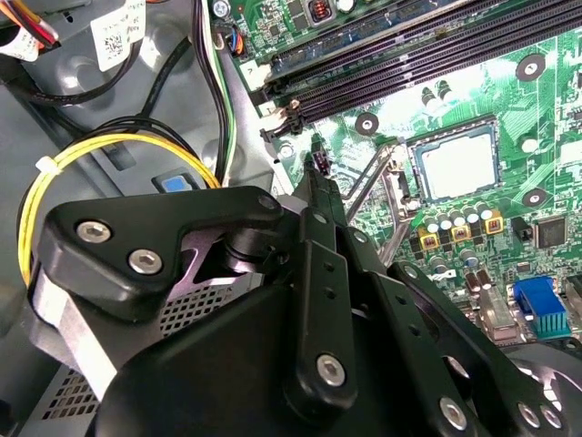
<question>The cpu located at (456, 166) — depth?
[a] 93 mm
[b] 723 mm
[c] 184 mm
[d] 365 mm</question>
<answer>c</answer>
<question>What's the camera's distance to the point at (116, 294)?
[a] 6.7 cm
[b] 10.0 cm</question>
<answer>a</answer>
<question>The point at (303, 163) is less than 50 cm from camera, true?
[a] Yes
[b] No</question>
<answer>a</answer>
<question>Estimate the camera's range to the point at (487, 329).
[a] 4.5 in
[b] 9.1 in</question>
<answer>b</answer>
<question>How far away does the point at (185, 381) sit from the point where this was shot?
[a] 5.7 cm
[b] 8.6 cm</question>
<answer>a</answer>
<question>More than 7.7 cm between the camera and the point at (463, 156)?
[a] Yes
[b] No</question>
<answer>a</answer>
